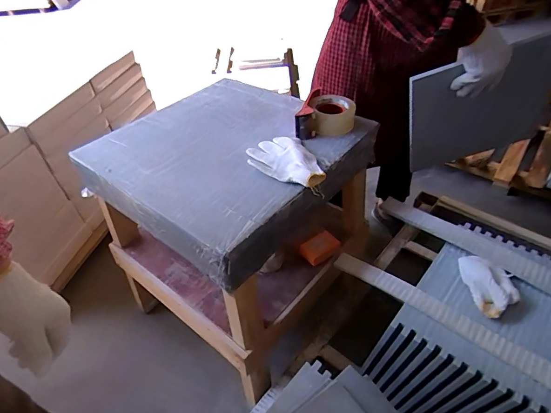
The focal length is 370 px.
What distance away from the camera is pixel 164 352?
109.2 centimetres

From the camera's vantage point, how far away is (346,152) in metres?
0.778

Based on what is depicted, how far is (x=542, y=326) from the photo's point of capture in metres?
0.624

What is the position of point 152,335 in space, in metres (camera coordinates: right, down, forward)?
(-0.380, 0.399, 1.135)

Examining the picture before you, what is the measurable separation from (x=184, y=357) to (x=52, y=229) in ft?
2.069

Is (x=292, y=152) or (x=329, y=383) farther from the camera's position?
(x=292, y=152)

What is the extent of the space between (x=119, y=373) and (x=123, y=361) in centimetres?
3.6

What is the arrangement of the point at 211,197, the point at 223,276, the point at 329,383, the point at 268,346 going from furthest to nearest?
the point at 268,346 → the point at 211,197 → the point at 223,276 → the point at 329,383

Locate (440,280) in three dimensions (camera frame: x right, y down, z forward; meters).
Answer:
(0.319, 0.142, 0.709)

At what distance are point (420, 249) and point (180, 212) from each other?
0.826 meters

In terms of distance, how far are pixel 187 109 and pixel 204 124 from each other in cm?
8.8

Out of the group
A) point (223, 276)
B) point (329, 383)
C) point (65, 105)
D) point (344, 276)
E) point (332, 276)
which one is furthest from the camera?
point (65, 105)

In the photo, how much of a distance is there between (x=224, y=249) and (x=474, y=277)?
0.454 metres

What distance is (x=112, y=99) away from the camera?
1493mm

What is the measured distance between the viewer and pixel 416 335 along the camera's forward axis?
616 millimetres

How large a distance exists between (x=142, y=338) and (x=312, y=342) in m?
0.535

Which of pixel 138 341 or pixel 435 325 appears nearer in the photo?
pixel 435 325

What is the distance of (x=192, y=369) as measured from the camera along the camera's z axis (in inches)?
41.81

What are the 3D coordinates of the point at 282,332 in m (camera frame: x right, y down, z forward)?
(0.016, 0.300, 0.874)

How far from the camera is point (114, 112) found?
146.9 cm

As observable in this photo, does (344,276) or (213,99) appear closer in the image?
(213,99)

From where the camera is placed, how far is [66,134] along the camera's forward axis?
124.3cm

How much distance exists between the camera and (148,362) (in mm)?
1071
